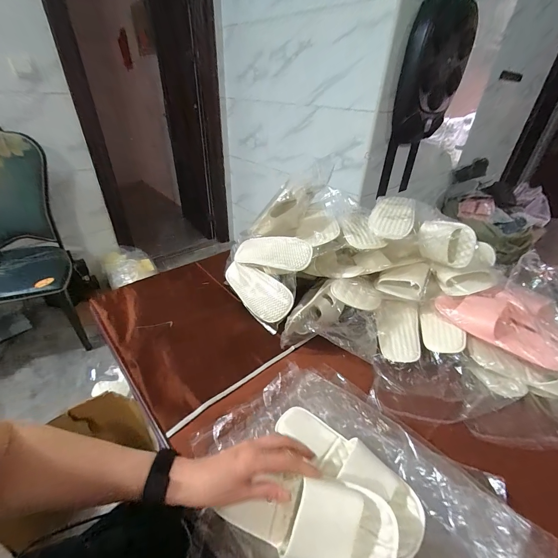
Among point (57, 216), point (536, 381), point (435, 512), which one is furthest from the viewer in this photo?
point (57, 216)

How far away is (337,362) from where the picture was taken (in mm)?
603

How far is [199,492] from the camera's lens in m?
0.309

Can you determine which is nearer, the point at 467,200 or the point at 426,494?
the point at 426,494

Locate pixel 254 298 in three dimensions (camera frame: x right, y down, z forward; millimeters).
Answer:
(-62, 51, 720)

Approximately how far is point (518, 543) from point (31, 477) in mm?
549

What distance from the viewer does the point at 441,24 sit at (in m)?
1.199

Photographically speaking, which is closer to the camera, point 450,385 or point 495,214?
point 450,385

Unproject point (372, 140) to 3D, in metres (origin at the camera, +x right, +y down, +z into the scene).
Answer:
(0.474, -0.702, 1.416)

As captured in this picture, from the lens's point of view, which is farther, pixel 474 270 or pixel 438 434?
pixel 474 270

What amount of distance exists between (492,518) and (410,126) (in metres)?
1.619

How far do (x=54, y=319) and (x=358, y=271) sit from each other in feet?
6.246

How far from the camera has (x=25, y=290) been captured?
1324mm

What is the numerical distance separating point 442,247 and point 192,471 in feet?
2.047

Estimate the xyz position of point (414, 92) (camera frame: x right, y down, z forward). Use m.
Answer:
(0.656, -0.908, 1.358)

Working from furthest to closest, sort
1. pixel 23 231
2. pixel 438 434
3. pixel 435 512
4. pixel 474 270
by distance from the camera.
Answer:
pixel 23 231
pixel 474 270
pixel 438 434
pixel 435 512

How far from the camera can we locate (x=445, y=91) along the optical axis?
1.413 meters

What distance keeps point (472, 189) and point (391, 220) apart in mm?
1959

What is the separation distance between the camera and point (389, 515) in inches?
13.29

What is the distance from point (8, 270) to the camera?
1416 mm

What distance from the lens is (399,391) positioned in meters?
0.535

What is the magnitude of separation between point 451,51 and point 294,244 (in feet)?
4.476

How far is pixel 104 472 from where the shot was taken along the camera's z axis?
11.88 inches
